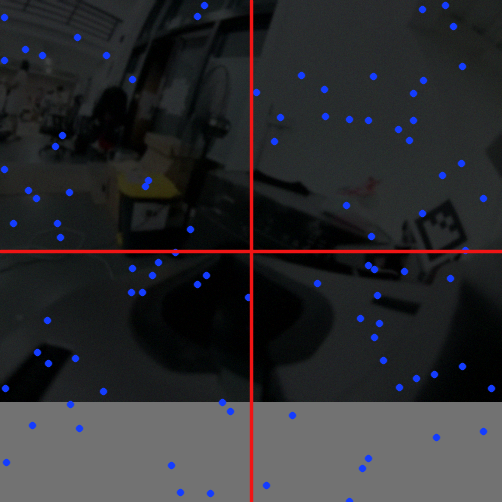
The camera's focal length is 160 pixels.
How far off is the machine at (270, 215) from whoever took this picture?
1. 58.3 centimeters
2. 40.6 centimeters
2
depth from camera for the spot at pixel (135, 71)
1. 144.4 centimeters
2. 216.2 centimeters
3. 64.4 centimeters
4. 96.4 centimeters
2
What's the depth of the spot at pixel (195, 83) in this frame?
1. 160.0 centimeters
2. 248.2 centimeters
1
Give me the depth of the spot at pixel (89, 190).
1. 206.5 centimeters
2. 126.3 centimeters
2
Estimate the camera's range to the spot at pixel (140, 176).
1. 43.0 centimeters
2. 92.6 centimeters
2
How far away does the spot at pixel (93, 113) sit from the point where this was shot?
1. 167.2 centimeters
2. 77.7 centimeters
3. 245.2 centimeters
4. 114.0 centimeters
1
